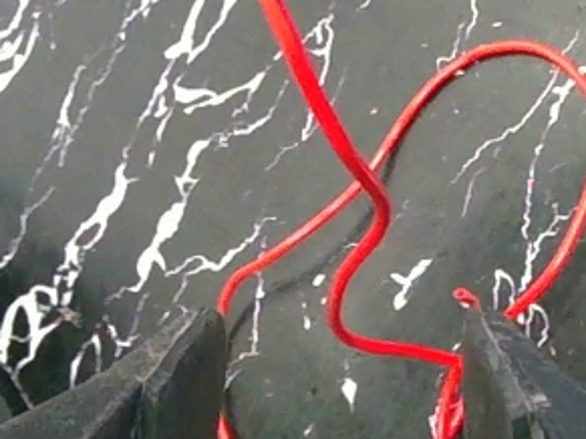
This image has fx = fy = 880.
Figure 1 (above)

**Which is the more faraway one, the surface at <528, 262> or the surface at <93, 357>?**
the surface at <93, 357>

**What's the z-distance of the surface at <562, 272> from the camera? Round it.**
21 centimetres

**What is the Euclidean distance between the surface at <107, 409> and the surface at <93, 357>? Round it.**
22 centimetres

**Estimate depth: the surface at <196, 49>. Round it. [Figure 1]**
32 centimetres

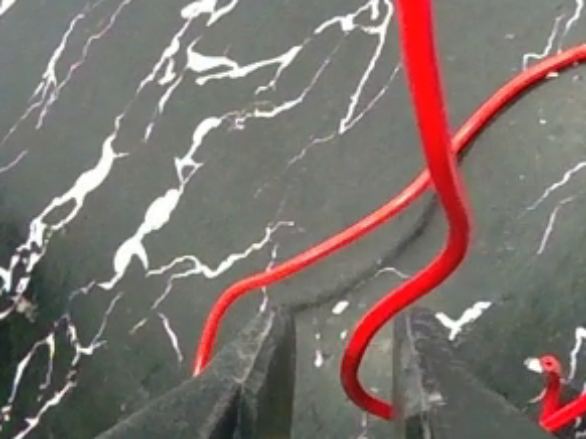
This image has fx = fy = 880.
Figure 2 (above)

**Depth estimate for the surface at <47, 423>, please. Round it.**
25 centimetres

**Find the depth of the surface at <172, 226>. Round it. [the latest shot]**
25 centimetres

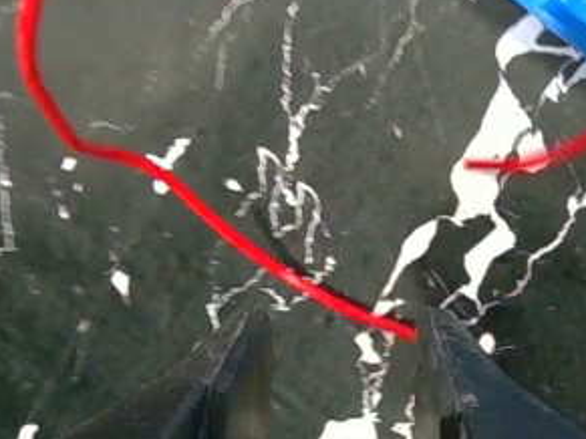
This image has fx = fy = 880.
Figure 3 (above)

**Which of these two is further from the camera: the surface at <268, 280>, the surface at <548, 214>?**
the surface at <268, 280>

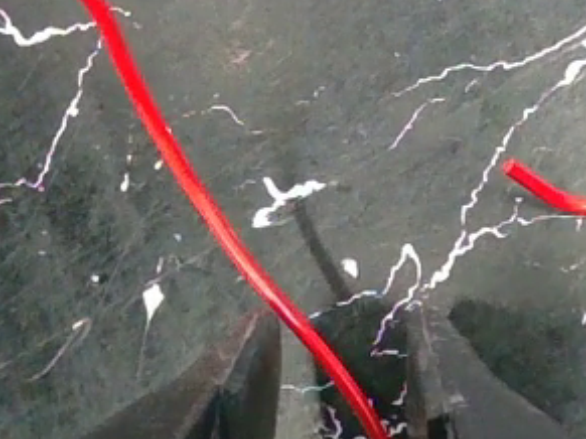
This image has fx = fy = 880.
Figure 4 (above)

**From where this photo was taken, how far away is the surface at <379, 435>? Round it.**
16 centimetres

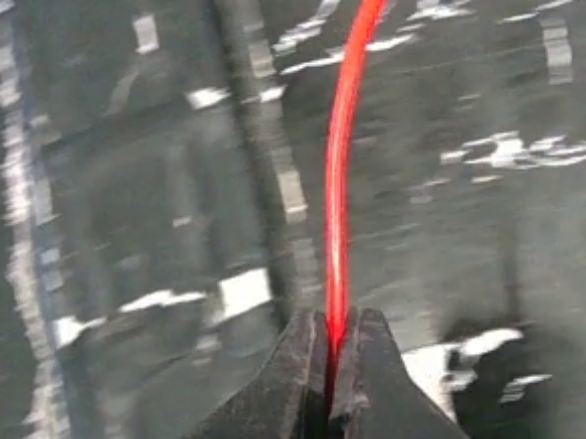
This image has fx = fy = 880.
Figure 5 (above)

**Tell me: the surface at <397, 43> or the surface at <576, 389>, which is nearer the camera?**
the surface at <576, 389>

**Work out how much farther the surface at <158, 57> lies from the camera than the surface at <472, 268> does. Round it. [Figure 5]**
5 centimetres

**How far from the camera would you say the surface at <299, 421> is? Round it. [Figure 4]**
17 centimetres

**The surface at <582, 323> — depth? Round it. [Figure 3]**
18 centimetres

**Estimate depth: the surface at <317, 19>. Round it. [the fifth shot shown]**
23 centimetres

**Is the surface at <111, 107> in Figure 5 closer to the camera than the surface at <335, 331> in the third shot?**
nope

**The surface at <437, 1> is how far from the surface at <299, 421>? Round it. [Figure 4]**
9 centimetres

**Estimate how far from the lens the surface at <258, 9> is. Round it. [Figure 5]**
23 centimetres

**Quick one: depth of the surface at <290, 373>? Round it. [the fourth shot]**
17 centimetres

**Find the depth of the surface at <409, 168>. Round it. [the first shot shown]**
25 centimetres

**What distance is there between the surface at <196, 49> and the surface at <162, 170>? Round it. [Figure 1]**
5 centimetres

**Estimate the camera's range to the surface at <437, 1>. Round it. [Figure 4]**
17 centimetres

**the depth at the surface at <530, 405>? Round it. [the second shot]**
17 centimetres

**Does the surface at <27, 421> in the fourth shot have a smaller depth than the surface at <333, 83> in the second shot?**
yep

